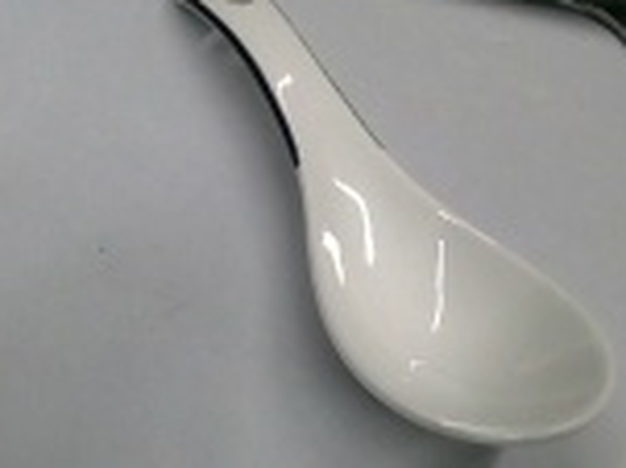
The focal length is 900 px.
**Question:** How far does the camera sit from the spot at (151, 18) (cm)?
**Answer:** 20.5 cm

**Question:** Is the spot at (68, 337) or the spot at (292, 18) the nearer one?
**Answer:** The spot at (68, 337)

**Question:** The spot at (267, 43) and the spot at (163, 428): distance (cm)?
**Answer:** 8.4 cm

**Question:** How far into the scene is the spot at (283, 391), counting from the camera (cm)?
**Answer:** 15.2 cm

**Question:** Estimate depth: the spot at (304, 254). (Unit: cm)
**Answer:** 17.1 cm

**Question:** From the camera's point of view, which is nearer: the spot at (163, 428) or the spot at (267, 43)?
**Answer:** The spot at (163, 428)

